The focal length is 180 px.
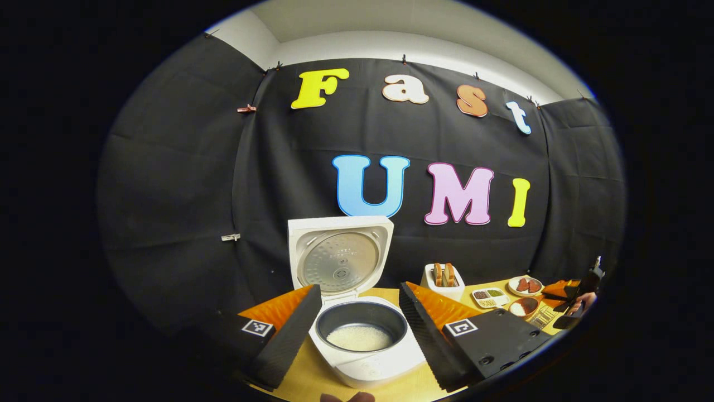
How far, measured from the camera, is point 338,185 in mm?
752

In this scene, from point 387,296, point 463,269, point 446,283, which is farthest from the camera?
point 463,269

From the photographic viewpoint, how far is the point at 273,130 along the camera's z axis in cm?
75.1

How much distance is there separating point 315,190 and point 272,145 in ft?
1.120

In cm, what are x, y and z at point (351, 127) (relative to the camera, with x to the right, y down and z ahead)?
(-2.7, -39.3, 73.6)

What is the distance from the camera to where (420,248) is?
742 mm

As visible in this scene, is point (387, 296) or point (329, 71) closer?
point (387, 296)

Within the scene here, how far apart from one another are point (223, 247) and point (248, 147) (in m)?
0.577

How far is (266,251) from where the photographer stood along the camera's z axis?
2.563ft

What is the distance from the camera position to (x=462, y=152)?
27.41 inches

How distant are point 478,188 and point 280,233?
0.957 m

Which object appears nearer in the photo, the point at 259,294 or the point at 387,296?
the point at 387,296

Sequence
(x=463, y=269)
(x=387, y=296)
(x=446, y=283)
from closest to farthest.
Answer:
(x=446, y=283)
(x=387, y=296)
(x=463, y=269)

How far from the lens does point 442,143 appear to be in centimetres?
71.0

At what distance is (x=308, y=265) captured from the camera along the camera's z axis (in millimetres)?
339

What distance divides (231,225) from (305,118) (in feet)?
2.299

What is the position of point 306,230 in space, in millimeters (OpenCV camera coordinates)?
(-91, 55, 309)

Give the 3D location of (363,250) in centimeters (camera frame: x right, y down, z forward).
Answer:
(1.5, 12.4, 39.8)

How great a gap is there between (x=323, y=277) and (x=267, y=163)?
66.4 centimetres

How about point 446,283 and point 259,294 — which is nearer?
point 446,283

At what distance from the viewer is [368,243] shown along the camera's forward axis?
39.8 cm

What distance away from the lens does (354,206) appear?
0.753 metres

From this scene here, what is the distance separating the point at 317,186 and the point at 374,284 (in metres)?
0.511
